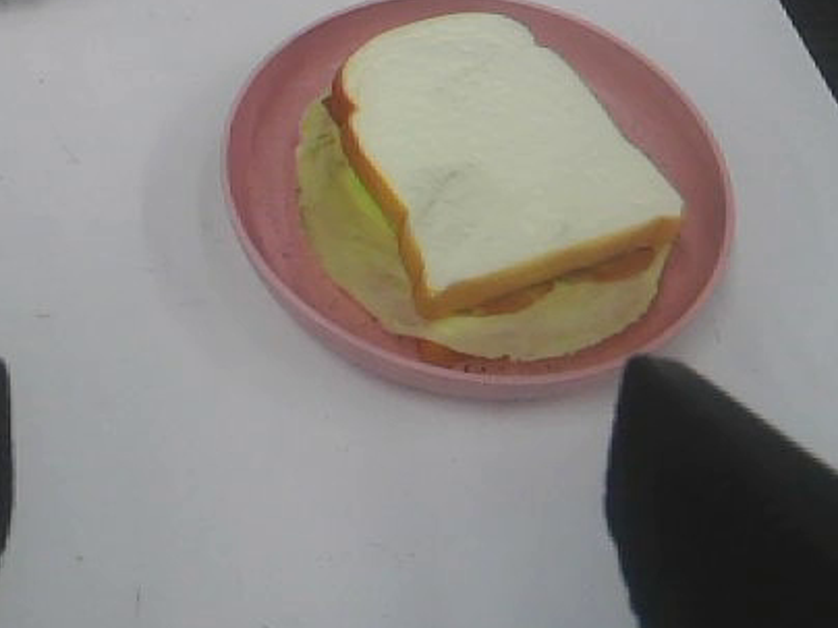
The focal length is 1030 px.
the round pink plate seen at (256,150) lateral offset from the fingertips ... 1.9cm left
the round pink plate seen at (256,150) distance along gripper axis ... 31.7cm
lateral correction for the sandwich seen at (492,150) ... Right
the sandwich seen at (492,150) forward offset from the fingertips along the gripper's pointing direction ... 28.2cm
